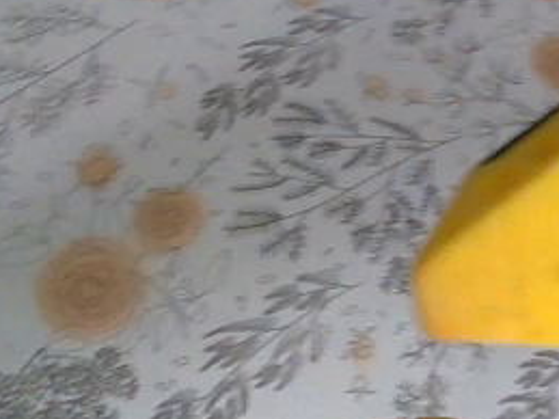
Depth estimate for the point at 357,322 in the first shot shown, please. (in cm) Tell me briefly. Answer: It's roughly 35.4 centimetres from the lens.
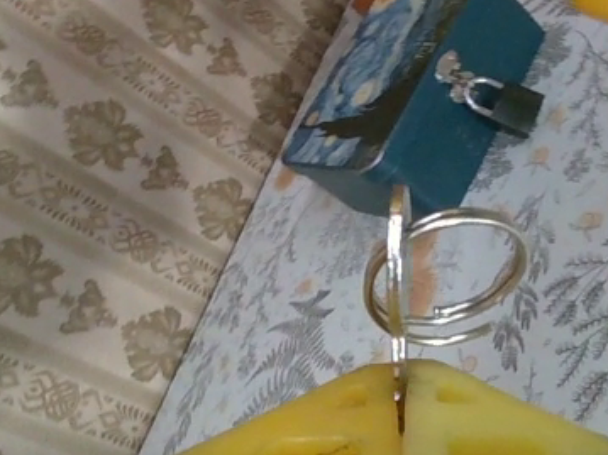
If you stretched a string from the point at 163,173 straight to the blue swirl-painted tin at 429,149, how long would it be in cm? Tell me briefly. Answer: Close to 31.9 centimetres.
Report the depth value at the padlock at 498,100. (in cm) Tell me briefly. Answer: Around 41.0 centimetres.
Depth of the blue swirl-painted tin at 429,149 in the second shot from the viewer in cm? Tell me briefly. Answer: Its depth is about 40.7 centimetres.
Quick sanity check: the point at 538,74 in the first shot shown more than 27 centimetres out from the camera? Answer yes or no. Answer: yes
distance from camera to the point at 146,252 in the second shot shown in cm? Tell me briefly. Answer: 62.9 centimetres, roughly.
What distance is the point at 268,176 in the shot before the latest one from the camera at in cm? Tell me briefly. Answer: It's 38.0 centimetres away.
